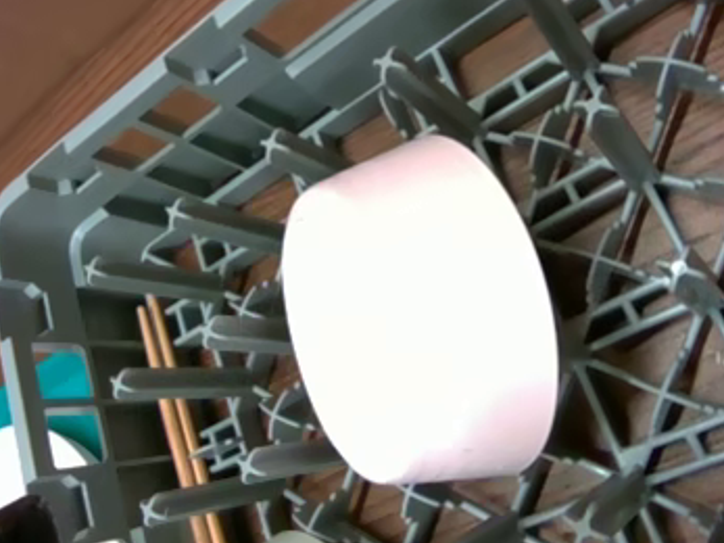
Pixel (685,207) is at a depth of 25.1 cm.
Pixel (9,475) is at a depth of 44.5 cm.
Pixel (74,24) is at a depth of 43.9 cm.
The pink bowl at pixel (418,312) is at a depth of 20.3 cm.
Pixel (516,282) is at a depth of 19.1 cm.
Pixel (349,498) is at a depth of 30.8 cm.
